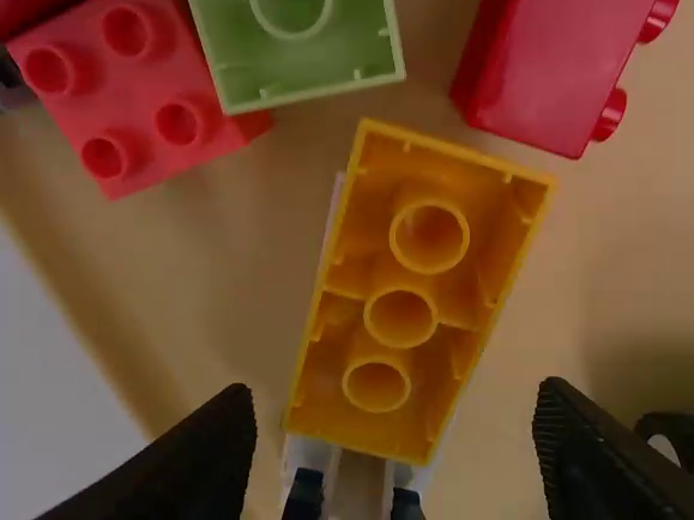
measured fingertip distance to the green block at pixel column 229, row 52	2.9 inches.
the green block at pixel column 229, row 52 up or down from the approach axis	Up.
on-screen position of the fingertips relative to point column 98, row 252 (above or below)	Below.
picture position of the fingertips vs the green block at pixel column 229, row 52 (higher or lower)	Lower.
